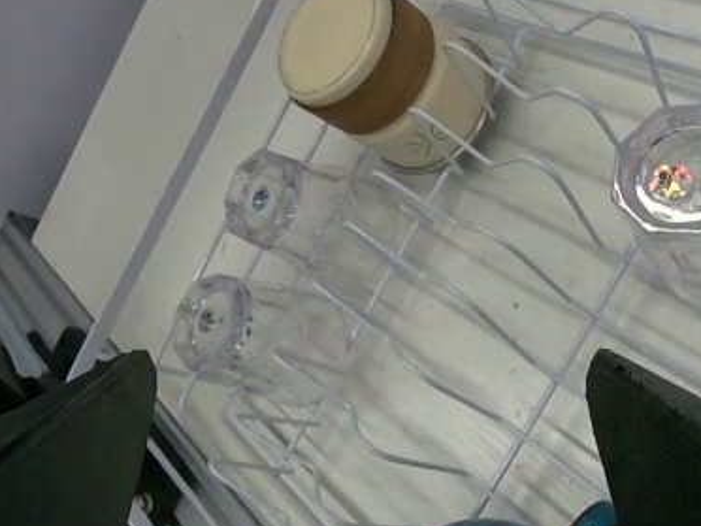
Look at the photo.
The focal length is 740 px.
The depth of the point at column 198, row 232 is 53 cm.
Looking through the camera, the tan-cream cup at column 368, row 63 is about 31 cm away.
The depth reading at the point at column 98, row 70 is 72 cm.
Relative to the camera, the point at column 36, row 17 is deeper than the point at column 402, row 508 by 29 cm.
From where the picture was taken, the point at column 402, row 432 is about 38 cm away.
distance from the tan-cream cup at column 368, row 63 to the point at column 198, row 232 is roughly 26 cm
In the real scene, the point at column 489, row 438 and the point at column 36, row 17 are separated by 55 cm, point to point.
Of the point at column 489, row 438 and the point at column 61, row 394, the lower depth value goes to the point at column 61, row 394.
